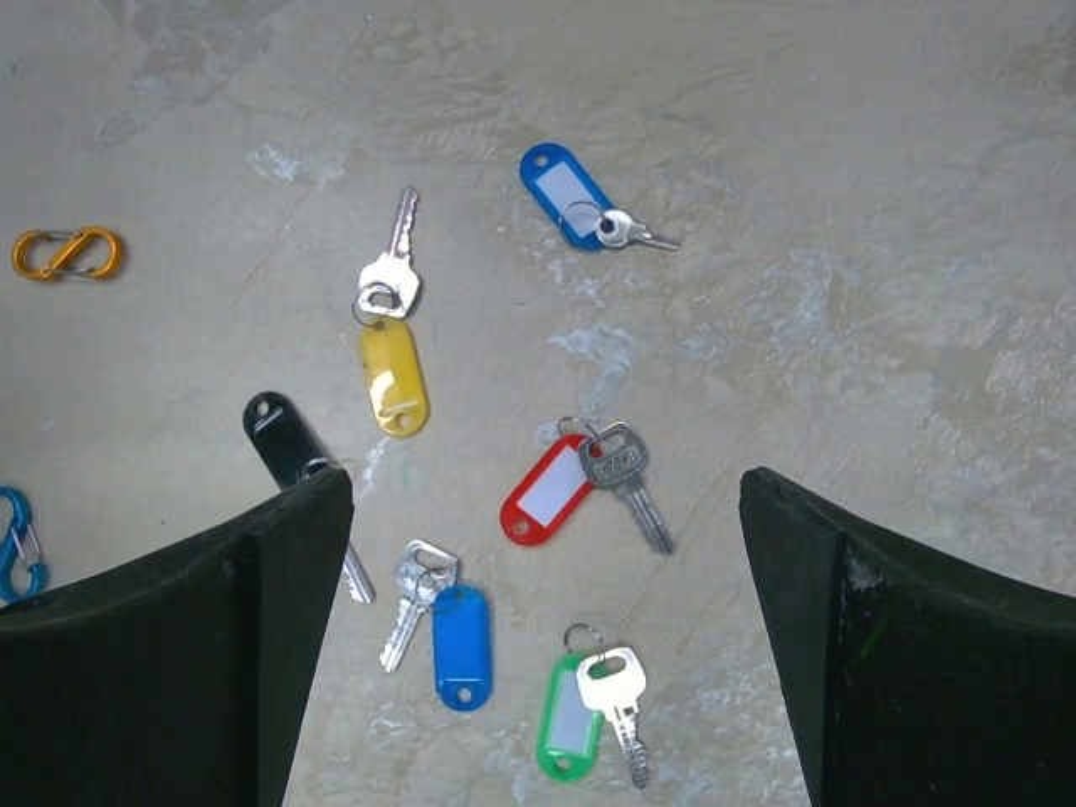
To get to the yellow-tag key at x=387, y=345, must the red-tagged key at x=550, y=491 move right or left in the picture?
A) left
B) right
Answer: A) left
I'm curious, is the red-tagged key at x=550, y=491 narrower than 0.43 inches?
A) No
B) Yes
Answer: A) No
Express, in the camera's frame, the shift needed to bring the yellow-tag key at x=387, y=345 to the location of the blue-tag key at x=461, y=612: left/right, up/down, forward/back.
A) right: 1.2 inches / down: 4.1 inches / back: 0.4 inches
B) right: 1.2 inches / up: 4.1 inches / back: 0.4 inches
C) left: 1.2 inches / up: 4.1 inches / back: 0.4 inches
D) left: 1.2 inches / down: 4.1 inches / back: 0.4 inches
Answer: A) right: 1.2 inches / down: 4.1 inches / back: 0.4 inches
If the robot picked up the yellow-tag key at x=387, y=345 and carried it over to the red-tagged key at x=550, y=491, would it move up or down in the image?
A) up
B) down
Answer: B) down
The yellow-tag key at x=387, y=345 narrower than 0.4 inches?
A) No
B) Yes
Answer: A) No
